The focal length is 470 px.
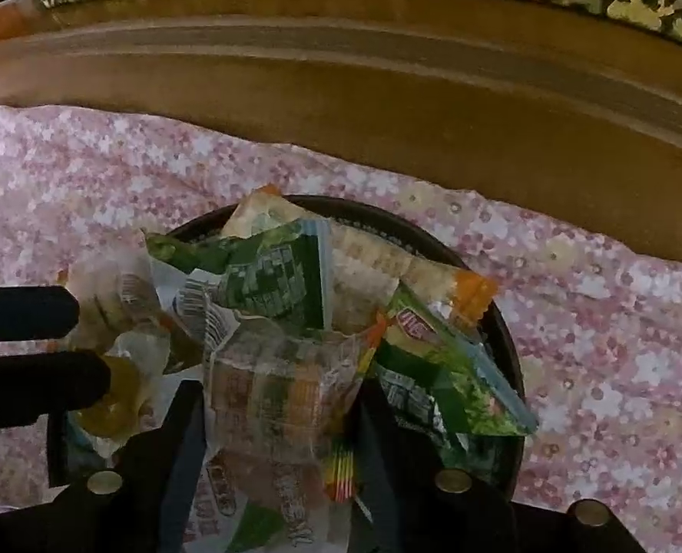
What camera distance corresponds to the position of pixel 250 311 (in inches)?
4.79

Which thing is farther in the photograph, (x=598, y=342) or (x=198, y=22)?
(x=198, y=22)

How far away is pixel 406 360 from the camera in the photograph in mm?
128

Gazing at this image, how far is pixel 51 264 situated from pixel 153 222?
0.067m

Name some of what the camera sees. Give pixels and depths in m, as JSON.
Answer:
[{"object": "round dark tray", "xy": [502, 340], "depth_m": 0.150}]

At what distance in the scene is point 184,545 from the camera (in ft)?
0.378

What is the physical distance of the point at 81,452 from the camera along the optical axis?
0.511ft

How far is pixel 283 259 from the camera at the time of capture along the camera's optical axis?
121 millimetres

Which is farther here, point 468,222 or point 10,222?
point 10,222

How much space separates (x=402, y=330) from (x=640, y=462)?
10.0 cm

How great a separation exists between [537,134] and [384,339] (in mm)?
85

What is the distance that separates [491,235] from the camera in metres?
0.168

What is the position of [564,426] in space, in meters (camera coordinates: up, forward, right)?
(-0.050, 0.142, 0.077)

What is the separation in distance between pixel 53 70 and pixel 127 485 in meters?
0.284

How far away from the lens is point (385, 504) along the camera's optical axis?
8.2cm

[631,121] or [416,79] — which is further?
[416,79]

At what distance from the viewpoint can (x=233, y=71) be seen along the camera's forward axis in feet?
0.605

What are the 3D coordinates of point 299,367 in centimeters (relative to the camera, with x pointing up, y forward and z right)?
(-2.0, 10.1, -0.9)
